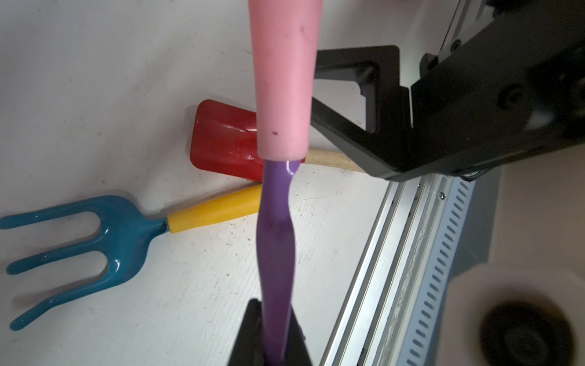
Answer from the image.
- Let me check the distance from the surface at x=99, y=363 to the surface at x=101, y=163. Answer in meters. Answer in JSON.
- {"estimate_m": 0.155}
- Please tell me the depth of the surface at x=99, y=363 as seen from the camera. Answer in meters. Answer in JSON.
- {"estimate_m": 0.198}
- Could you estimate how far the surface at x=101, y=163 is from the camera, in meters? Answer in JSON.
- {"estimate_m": 0.204}
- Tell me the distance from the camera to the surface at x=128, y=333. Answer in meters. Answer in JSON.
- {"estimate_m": 0.207}
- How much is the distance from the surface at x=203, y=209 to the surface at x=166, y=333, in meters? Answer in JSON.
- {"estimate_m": 0.107}
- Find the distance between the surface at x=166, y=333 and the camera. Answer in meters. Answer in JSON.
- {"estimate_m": 0.218}
